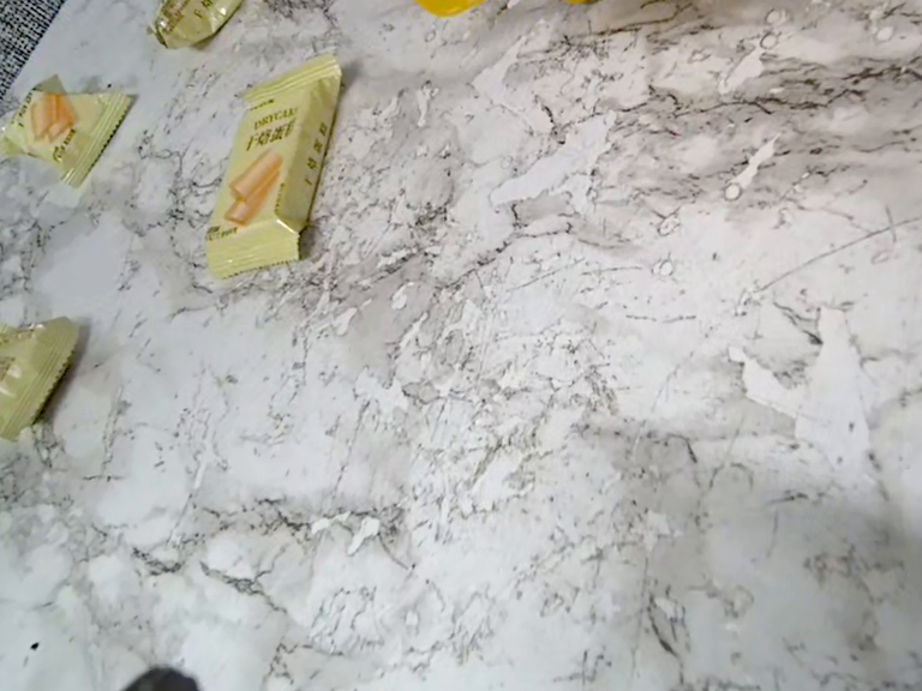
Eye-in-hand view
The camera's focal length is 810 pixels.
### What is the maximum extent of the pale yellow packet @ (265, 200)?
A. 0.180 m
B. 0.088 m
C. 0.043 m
B

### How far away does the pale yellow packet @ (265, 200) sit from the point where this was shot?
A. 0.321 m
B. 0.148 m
A

